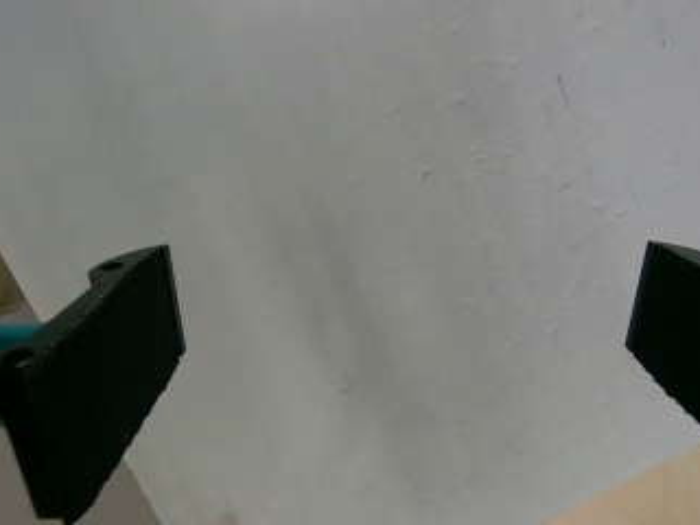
The camera depth at the surface at (530, 237) is 20.5 cm.
The straight-line distance between the surface at (49, 27) and the surface at (112, 355) is 16.6 cm.
In camera coordinates, the surface at (362, 502) has a depth of 21.4 cm.
The distance between the lens and the surface at (49, 27) is 18.1 cm.
Measured from the camera, the farther of the surface at (112, 355) and the surface at (322, 364) is the surface at (322, 364).
Relative to the camera, the surface at (276, 230) sits at a depth of 19.6 cm.
Seen from the camera, the surface at (285, 302) lies at a depth of 20.0 cm.
